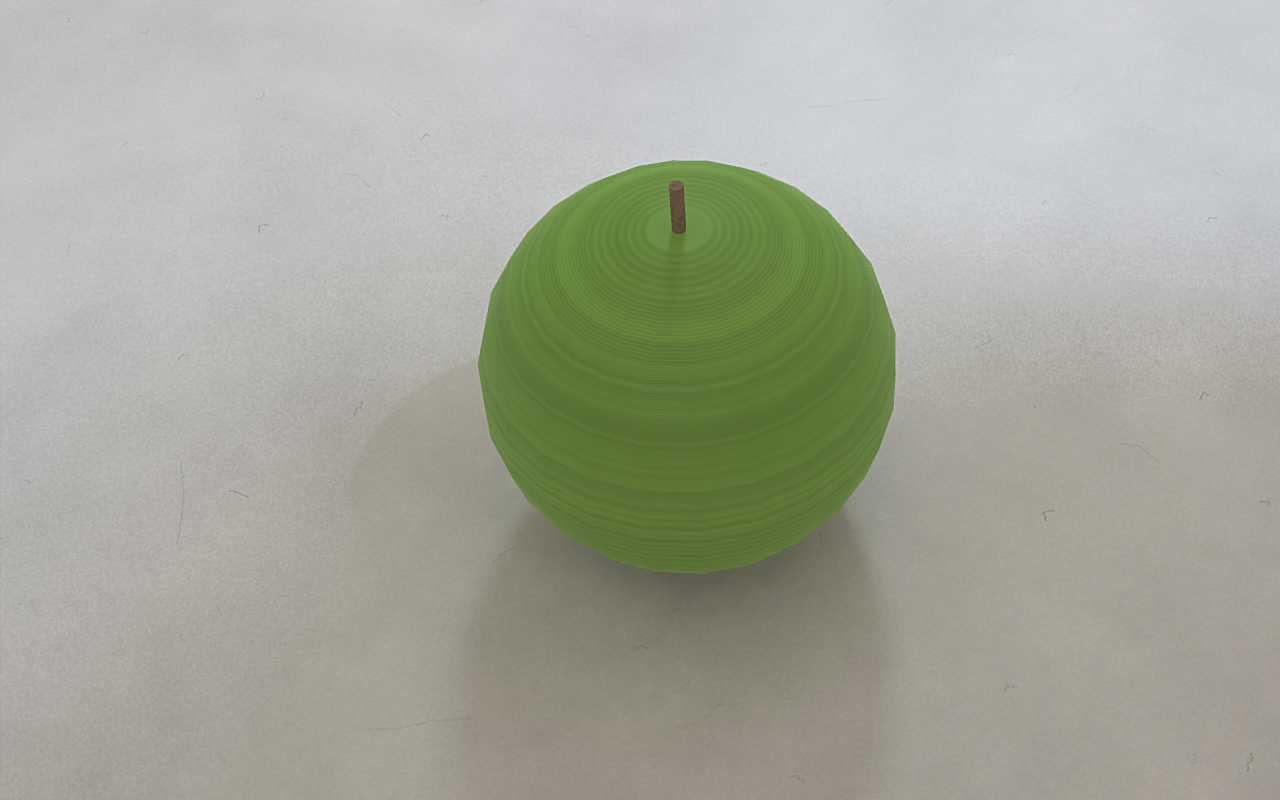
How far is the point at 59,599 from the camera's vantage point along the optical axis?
374 mm

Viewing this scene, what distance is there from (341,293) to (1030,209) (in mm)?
154

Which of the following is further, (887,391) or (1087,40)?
(1087,40)

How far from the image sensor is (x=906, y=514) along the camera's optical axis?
37.5 centimetres

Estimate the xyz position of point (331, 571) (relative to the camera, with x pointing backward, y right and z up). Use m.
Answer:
(-0.374, -0.060, -0.033)

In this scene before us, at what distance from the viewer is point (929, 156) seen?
1.446 feet

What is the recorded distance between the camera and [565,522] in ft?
1.12

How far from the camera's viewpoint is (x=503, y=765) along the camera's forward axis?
34.4 centimetres

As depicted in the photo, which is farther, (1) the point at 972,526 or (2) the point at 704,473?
(1) the point at 972,526

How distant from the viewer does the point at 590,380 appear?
32.2cm

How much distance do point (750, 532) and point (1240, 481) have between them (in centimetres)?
10.7

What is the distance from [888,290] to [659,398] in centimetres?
11.0

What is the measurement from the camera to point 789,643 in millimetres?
357

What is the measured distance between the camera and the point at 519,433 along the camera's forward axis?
33.5cm

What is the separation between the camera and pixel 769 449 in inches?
12.71

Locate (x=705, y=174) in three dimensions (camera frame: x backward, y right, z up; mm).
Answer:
(-341, 12, 40)

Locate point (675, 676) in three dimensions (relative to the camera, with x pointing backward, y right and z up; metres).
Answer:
(-0.354, 0.007, -0.051)

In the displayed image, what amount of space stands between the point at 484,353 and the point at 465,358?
63 mm

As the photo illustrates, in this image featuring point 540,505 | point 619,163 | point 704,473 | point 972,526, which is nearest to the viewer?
point 704,473

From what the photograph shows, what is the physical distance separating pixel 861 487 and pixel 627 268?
0.08 metres

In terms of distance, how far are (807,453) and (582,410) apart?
39 mm

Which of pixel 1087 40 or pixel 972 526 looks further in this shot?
pixel 1087 40

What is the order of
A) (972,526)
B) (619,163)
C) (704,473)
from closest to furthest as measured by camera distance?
(704,473) < (972,526) < (619,163)
